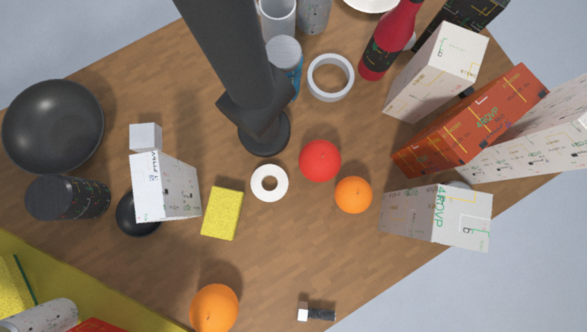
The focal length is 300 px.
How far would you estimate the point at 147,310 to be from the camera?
529 mm

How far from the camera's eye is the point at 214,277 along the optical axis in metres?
0.549

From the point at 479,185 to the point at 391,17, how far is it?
1.215ft

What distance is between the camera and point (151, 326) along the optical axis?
52.5 cm

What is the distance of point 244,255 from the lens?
0.556 metres

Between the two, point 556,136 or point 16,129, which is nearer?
point 556,136

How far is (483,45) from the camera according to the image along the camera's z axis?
0.413 meters

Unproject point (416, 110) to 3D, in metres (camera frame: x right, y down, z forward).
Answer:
(0.225, -0.102, 0.541)

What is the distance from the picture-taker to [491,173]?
0.507 meters

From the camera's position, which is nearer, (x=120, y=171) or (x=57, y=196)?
(x=57, y=196)

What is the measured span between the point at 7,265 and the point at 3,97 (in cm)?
133.2

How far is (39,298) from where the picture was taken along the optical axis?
1.732 ft

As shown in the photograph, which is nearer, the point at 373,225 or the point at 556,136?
the point at 556,136

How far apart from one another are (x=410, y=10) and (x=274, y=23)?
234 millimetres

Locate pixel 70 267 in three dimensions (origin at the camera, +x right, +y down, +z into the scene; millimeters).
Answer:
(-407, 185, 539)

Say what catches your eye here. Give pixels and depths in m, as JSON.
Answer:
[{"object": "block", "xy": [145, 137], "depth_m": 0.548}, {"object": "box", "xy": [439, 215], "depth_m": 0.362}, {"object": "can", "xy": [66, 198], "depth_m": 0.457}]

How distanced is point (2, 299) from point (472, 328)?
1.571 metres

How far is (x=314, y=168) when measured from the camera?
20.29 inches
